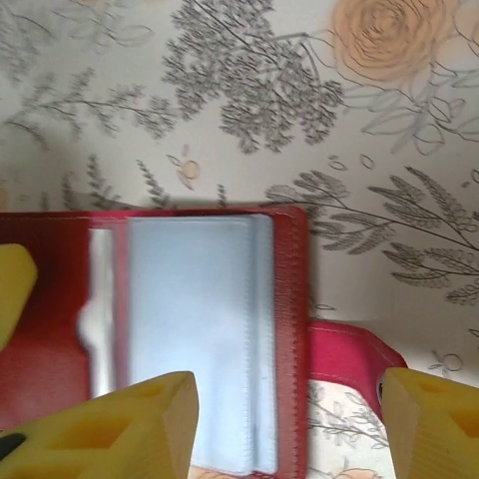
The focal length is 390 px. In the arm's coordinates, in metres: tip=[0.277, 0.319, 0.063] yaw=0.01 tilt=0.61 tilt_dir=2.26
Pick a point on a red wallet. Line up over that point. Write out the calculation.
Red wallet: pixel (37, 378)
Where the gripper would land: (342, 343)
Gap right in the image: about -0.141 m
Gap up in the image: about -0.025 m
Image right, in the arm's axes = (cos(yaw), sin(yaw)) = (cos(0.01), sin(0.01)) = (1.000, 0.010)
Image up, in the arm's axes = (-sin(yaw), cos(yaw)) = (-0.010, 1.000)
Move = gap right * image right + gap up * image up = -0.141 * (1.000, 0.010) + (-0.025) * (-0.010, 1.000) = (-0.141, -0.026) m
Goal = tip + move = (0.277, 0.319) + (-0.141, -0.026) = (0.136, 0.293) m
Length of the move = sqrt((-0.141)^2 + (-0.026)^2) = 0.143 m
Already lined up (within 0.02 m)? 0.143 >= 0.02, so no
